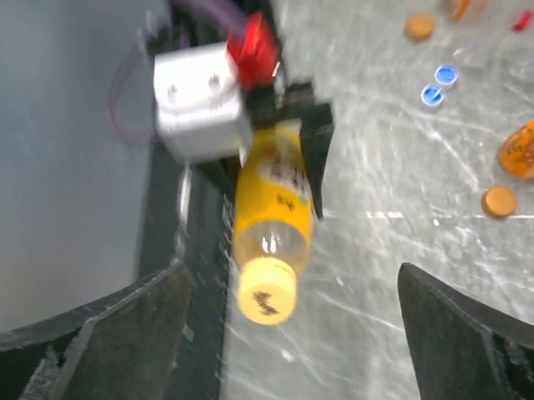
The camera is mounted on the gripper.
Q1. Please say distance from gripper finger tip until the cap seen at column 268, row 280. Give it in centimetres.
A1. ~3.9cm

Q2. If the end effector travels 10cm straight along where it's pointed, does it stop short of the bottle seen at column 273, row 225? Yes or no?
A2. no

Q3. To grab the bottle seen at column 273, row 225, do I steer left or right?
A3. left

